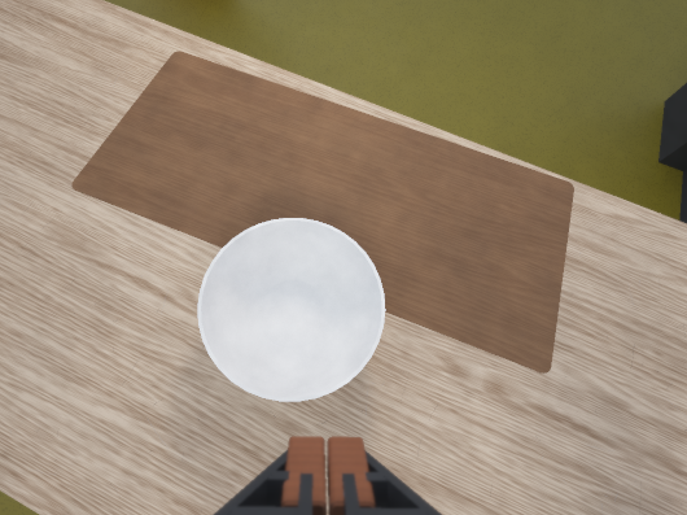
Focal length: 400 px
The camera is separated from the bowl seen at x=291, y=309 by 38.6 centimetres.
The range from the camera to the surface at x=600, y=372 is 40.5 centimetres.
For the surface at x=621, y=138 versus the surface at x=223, y=238, closer to the camera is the surface at x=223, y=238.
The distance from the camera to the surface at x=443, y=104 is 159.0 centimetres.
The Euclidean distance from the surface at x=611, y=110 to the bowl seen at x=291, y=309 measures 183.8 centimetres.
In this photo, of the surface at x=611, y=110 and the surface at x=512, y=427, the one closer to the camera is the surface at x=512, y=427.
